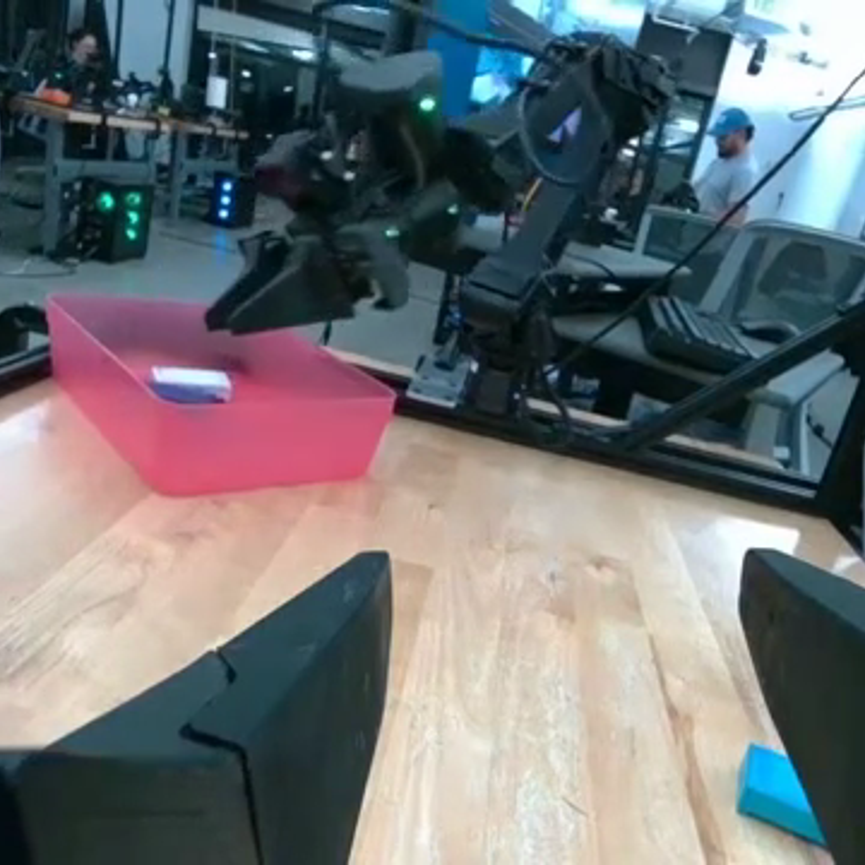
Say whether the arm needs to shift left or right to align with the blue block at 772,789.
right
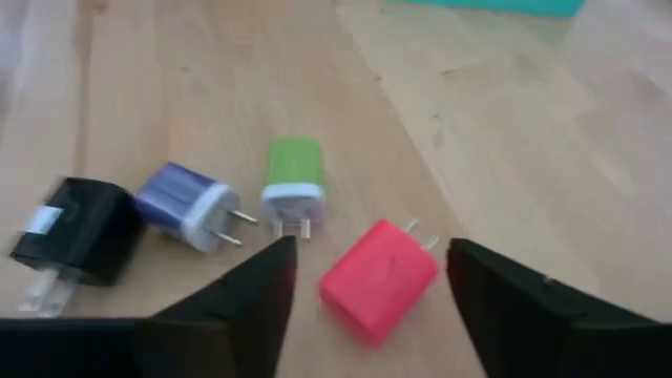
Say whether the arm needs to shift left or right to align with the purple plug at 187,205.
left
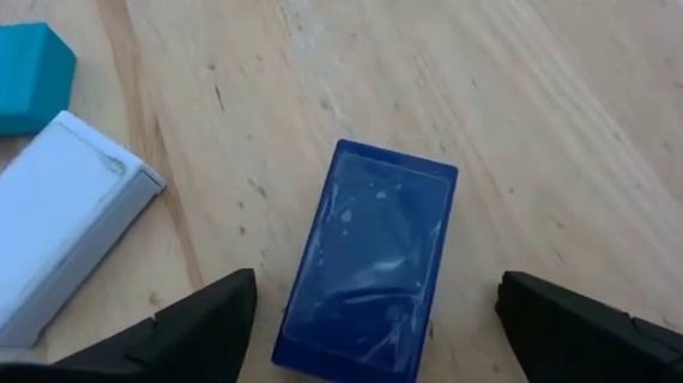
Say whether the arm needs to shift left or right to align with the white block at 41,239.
left
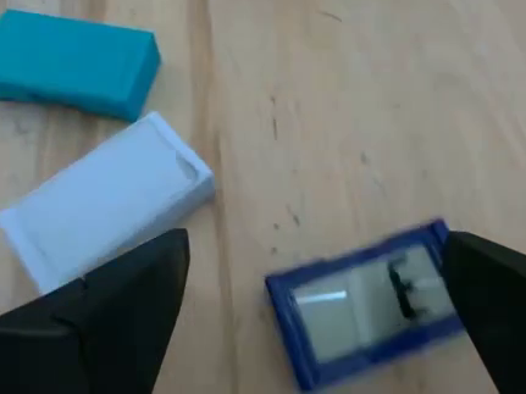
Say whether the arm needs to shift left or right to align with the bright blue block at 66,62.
left
